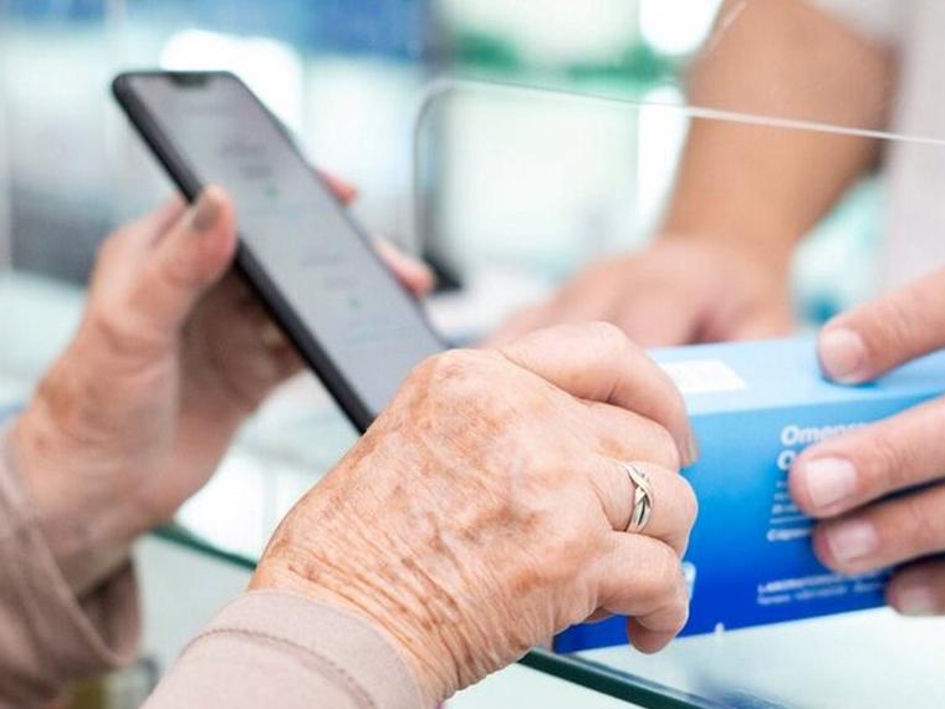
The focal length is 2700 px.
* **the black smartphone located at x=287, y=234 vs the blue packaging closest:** The blue packaging
